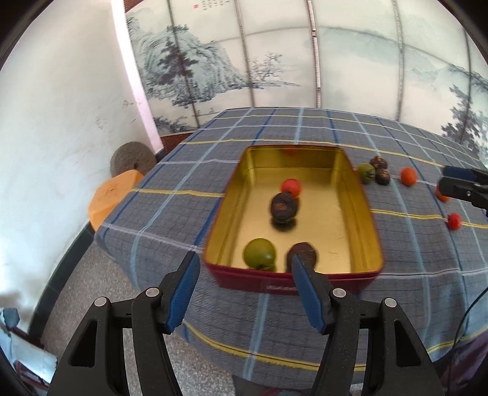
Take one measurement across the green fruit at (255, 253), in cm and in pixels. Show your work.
Physical size ≈ 3.6 cm
Opposite edges: (242, 253), (276, 254)
Size in pixels = √((276 − 242)² + (254 − 253)²) = 34 px
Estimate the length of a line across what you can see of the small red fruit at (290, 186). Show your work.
Physical size ≈ 2.9 cm
Opposite edges: (282, 182), (300, 191)
Size in pixels = √((300 − 282)² + (191 − 182)²) = 20 px
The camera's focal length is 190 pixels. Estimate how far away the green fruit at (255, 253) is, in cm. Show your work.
Depth = focal length × physical size ÷ size in pixels = 190 × 3.6 ÷ 34 = 20.1 cm
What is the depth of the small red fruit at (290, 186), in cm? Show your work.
Depth = focal length × physical size ÷ size in pixels = 190 × 2.9 ÷ 20 = 27.6 cm
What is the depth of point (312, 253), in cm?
18.1
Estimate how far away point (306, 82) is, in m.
0.839
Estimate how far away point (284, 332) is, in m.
0.156
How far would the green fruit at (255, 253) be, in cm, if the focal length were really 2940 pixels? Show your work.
Depth = focal length × physical size ÷ size in pixels = 2940 × 3.6 ÷ 34 = 311.3 cm
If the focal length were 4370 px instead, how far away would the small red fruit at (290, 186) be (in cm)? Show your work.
Depth = focal length × physical size ÷ size in pixels = 4370 × 2.9 ÷ 20 = 633.6 cm
